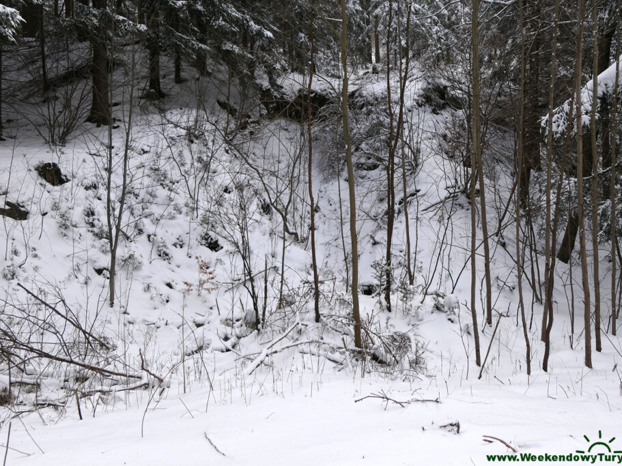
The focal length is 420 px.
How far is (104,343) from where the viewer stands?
570 cm

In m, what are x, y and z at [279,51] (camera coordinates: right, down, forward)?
(-1.03, -5.98, 13.87)

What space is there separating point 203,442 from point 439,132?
1263 centimetres

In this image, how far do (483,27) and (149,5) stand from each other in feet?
27.5

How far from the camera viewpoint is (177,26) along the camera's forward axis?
12.0 m

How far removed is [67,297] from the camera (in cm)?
738

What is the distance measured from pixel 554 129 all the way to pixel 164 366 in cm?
740

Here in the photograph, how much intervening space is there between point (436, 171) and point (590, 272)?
4.77 meters

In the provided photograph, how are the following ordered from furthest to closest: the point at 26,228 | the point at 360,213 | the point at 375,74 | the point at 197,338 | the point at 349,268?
the point at 375,74 → the point at 360,213 → the point at 349,268 → the point at 26,228 → the point at 197,338

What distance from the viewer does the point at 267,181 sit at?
40.4 ft

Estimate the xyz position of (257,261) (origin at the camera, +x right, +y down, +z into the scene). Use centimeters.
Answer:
(-125, 67, 978)

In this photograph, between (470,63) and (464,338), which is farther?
(470,63)

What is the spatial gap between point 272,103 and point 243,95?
1.51 m

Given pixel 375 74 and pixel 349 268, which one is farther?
pixel 375 74

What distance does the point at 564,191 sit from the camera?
8010 mm

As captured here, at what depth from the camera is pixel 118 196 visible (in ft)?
31.9

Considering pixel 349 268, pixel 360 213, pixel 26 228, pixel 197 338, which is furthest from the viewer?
pixel 360 213

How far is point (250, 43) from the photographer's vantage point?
13146mm

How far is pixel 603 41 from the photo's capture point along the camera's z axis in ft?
27.9

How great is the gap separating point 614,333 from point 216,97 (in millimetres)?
12616

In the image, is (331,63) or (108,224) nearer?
(108,224)

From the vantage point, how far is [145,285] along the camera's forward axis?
27.0 ft

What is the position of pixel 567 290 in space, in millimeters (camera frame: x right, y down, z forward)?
(5854, 1323, 9512)
